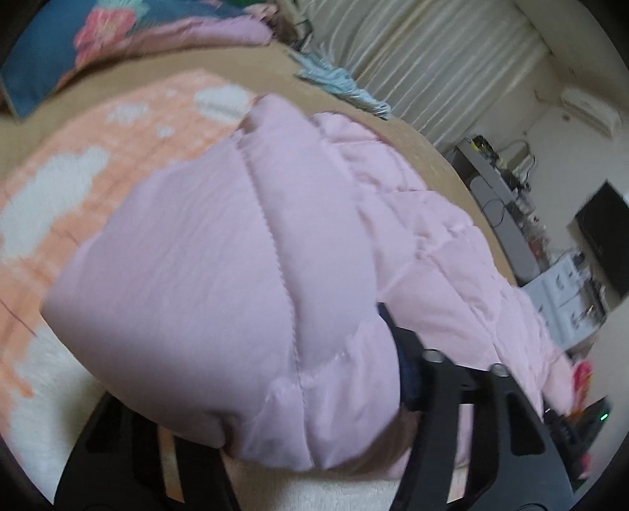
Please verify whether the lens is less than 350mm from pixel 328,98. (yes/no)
No
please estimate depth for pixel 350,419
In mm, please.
57mm
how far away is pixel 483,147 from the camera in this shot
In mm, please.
2056mm
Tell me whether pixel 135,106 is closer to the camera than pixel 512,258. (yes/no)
Yes
